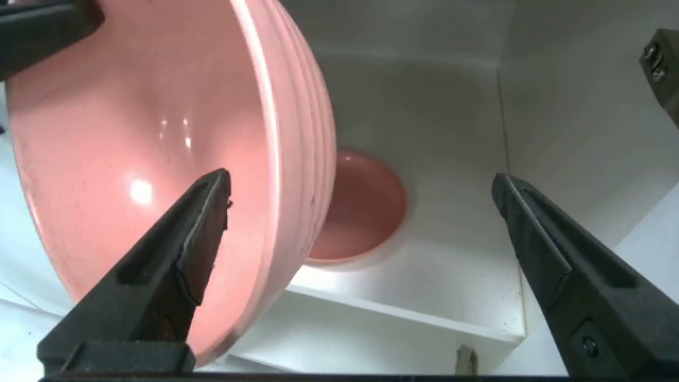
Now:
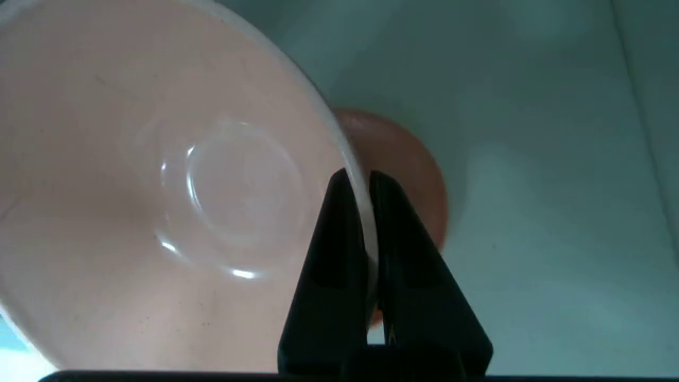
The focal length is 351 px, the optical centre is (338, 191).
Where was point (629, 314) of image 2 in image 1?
[491, 268]
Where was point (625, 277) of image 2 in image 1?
[492, 253]
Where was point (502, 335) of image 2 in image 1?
[430, 274]
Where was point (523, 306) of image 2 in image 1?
[442, 262]
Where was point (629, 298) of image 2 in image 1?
[492, 261]
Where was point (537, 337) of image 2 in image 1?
[447, 276]
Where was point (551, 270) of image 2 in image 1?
[457, 247]
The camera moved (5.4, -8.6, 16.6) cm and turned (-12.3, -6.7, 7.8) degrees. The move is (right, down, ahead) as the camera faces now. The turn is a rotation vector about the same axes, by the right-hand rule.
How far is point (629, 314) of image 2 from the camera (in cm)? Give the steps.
In image 1: (491, 268)
Lens distortion: small
With the camera's turn undone = (491, 268) rotated by (12.3, 6.7, -7.8) degrees = (544, 169)
Parallax in y = 169 − 314 = -145 px
Pixels from centre = 169 − 191 = -22 px
Depth = (focal length × move down − pixels from centre × move ahead) ÷ parallax = (351 × (-8.6) − (-22) × 16.6) ÷ (-145) = (-3018.6 − (-365.2)) ÷ (-145) = -2653.4 ÷ (-145) = 18.3 cm
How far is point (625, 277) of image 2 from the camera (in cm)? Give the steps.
In image 1: (492, 253)
Lens distortion: small
With the camera's turn undone = (492, 253) rotated by (12.3, 6.7, -7.8) degrees = (545, 153)
Parallax in y = 153 − 277 = -124 px
Pixels from centre = 153 − 191 = -38 px
Depth = (focal length × move down − pixels from centre × move ahead) ÷ parallax = (351 × (-8.6) − (-38) × 16.6) ÷ (-124) = (-3018.6 − (-630.8)) ÷ (-124) = -2387.8 ÷ (-124) = 19.3 cm
